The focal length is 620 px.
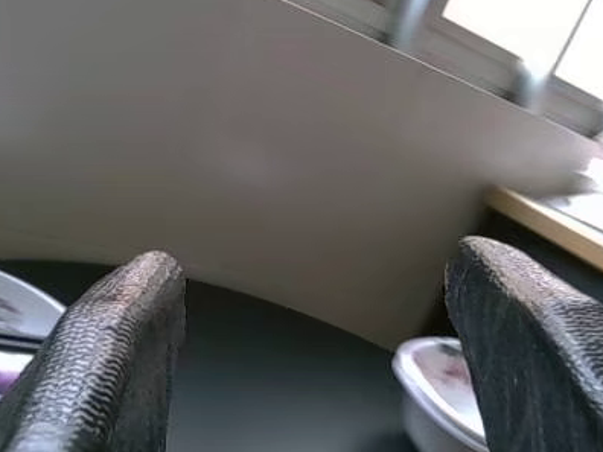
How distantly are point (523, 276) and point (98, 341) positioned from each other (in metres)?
0.05

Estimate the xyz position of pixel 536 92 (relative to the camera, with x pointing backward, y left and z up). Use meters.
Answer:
(-0.786, -0.292, 0.167)

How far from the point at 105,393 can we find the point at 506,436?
0.05 metres

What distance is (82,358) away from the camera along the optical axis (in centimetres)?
6.4

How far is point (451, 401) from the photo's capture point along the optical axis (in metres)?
0.46

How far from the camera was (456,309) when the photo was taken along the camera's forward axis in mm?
98

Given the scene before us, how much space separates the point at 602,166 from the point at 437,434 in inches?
20.83

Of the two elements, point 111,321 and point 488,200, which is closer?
point 111,321

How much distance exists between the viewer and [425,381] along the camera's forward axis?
0.42 meters

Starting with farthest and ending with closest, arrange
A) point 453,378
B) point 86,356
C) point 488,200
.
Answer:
point 488,200 > point 453,378 > point 86,356

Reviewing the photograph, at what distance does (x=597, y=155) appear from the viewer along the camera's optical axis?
79.5 cm

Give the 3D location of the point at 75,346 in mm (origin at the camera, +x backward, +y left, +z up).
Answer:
(-65, 25, -13)

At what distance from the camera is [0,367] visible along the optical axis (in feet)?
0.99

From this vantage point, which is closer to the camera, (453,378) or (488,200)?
(453,378)

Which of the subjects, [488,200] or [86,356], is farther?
[488,200]

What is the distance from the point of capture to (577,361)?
2.60 inches

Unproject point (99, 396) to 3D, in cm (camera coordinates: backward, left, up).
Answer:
(-6.1, 2.0, -1.7)

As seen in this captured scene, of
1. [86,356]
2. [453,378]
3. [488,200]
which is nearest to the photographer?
[86,356]

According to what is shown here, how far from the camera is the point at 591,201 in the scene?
0.77 meters

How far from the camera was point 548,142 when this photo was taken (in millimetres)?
749

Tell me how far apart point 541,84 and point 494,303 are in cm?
77.4

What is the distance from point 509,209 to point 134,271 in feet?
2.23
